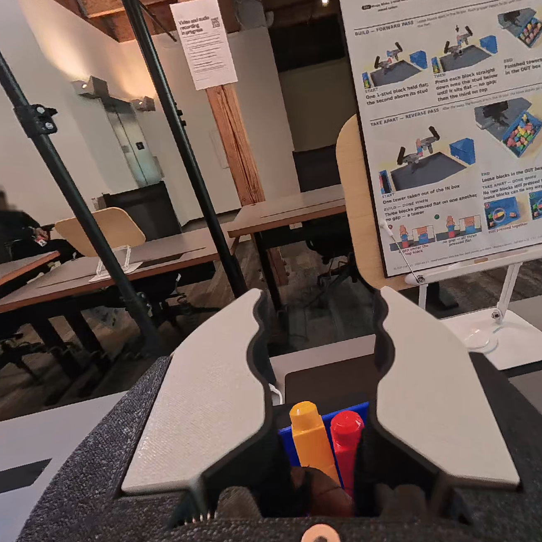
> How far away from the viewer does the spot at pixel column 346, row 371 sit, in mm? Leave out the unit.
536
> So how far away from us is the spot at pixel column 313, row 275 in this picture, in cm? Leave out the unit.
293.9
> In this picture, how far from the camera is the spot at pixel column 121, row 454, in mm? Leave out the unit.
69
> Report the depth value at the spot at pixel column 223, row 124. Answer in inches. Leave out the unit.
99.8
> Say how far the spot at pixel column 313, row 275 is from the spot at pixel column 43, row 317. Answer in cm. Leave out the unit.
186.1
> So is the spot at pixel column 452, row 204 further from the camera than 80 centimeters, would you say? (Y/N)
N
